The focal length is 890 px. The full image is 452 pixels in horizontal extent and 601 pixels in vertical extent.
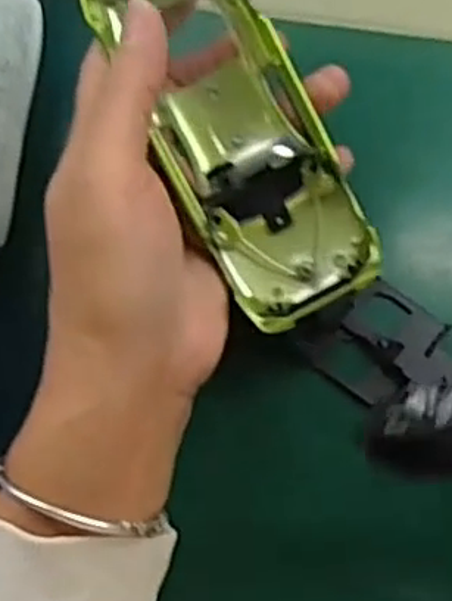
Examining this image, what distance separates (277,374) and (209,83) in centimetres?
11.4

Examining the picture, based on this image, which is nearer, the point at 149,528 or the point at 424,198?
the point at 149,528

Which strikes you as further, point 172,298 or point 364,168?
point 364,168

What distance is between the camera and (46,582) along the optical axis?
27.4 cm

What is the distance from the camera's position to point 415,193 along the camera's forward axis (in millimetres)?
375

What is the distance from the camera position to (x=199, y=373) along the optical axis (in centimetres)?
30.2

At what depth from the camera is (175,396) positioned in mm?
294

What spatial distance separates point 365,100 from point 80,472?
20.5cm

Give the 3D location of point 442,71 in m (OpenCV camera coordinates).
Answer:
(0.091, -0.095, 0.386)

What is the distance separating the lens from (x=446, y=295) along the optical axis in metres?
0.355

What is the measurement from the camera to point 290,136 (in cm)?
33.2

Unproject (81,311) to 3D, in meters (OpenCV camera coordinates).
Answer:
(-0.044, 0.004, 0.272)

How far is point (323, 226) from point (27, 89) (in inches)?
5.32

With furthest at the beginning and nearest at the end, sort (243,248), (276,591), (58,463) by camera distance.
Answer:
1. (276,591)
2. (243,248)
3. (58,463)

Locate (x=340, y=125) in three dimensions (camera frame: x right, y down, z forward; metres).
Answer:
(0.048, -0.072, 0.381)

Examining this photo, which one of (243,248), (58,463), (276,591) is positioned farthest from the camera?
(276,591)

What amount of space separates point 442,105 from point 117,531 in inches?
8.82

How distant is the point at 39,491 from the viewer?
275mm

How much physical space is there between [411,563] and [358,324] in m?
0.110

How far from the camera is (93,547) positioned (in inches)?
10.94

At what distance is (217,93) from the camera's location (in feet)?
1.097

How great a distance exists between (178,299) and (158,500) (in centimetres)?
6.9
